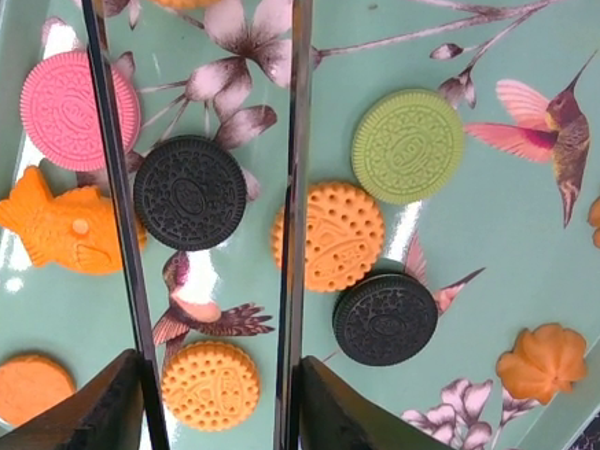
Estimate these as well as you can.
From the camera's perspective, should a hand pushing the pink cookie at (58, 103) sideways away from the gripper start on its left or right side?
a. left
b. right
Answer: b
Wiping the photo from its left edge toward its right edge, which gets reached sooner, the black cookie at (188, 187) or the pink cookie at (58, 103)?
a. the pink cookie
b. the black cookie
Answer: a
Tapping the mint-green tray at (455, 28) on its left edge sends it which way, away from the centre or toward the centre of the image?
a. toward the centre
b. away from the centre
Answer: b
